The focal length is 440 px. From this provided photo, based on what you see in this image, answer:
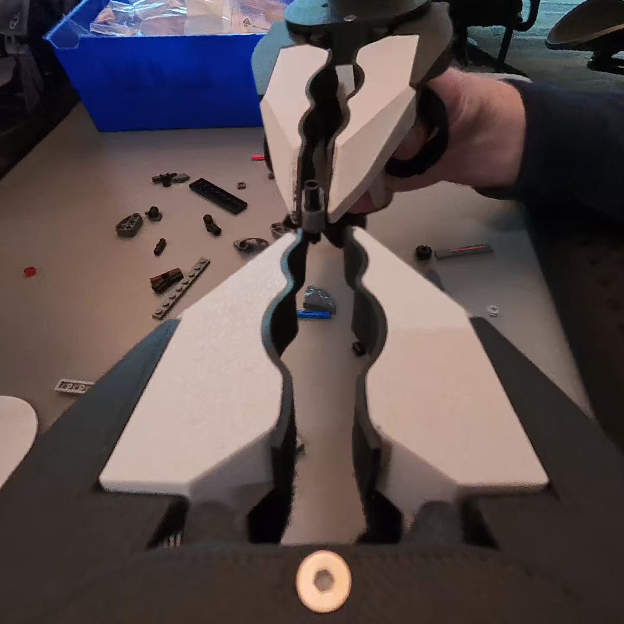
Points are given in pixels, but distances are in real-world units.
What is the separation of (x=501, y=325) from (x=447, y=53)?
19.4cm

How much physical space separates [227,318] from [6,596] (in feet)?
0.178

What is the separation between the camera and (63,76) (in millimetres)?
503

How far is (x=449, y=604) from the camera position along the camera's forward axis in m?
0.050

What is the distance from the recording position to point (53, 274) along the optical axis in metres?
0.349

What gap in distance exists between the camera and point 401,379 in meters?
0.080

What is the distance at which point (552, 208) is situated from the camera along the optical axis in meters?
0.352

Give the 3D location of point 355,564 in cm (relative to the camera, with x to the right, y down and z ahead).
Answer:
(0.5, 2.9, 5.3)

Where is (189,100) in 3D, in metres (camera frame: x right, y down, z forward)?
(-0.132, -0.233, 0.461)

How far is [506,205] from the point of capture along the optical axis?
1.295 feet

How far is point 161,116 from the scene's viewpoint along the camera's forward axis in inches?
18.71

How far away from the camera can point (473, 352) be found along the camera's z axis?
86mm

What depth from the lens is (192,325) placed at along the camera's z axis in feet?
0.308

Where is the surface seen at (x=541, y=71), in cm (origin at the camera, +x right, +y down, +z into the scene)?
(123.3, -130.2, 219.4)
